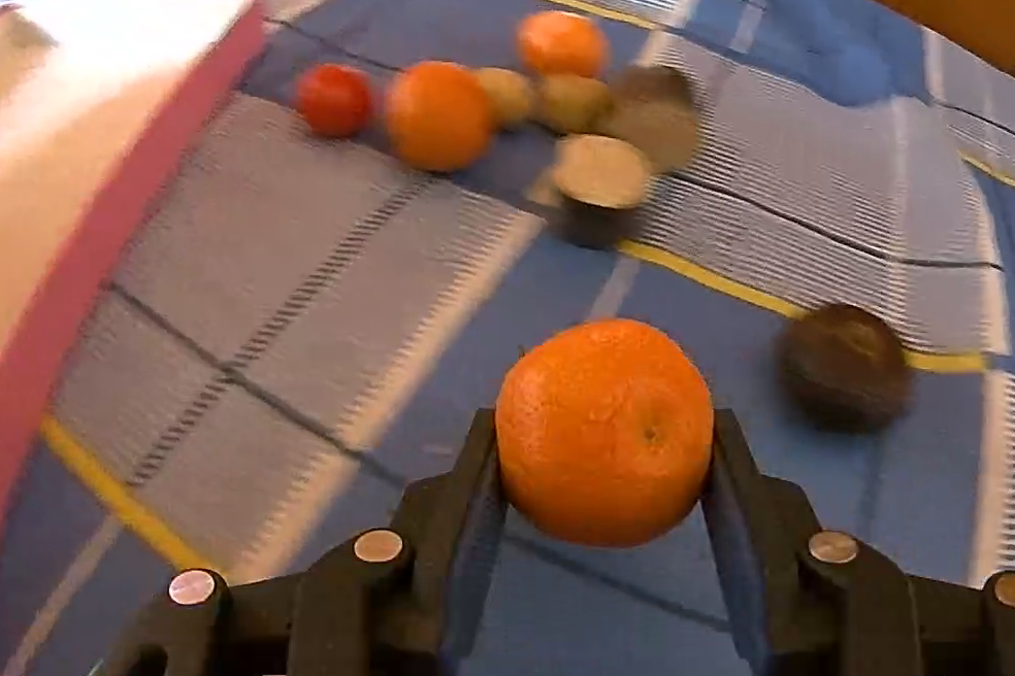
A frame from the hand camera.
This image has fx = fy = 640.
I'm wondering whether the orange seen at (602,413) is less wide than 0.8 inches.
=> No
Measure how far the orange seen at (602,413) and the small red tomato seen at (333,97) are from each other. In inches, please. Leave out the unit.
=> 6.9
